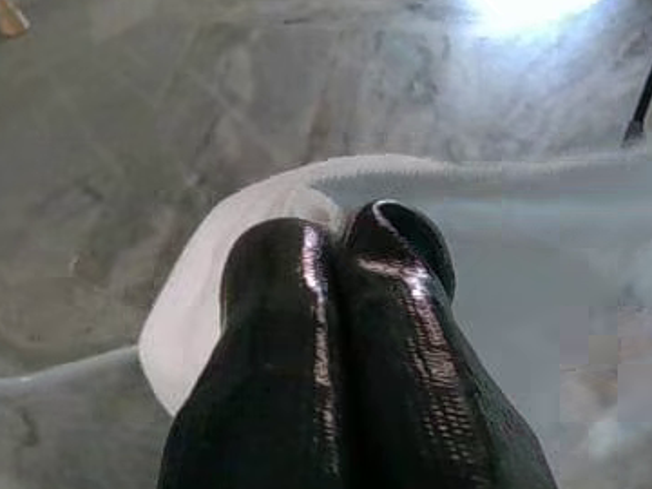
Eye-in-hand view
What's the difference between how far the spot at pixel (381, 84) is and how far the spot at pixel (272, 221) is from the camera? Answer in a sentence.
From the viewpoint, the spot at pixel (381, 84) is farther than the spot at pixel (272, 221) by approximately 1.29 m.
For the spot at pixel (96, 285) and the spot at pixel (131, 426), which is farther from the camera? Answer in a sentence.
Comparing how far the spot at pixel (96, 285) and the spot at pixel (131, 426) are from the camera, the farther is the spot at pixel (96, 285).
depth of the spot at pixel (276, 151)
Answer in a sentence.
The camera is separated from the spot at pixel (276, 151) by 1.25 m.
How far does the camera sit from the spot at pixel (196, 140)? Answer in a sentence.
As far as I can tell, the spot at pixel (196, 140) is 1.27 m from the camera.
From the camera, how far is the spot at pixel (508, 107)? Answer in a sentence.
The camera is separated from the spot at pixel (508, 107) by 1.36 m.
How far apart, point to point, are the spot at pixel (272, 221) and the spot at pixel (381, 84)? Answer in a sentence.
The real-world distance between the spot at pixel (272, 221) and the spot at pixel (381, 84) is approximately 1.33 m.
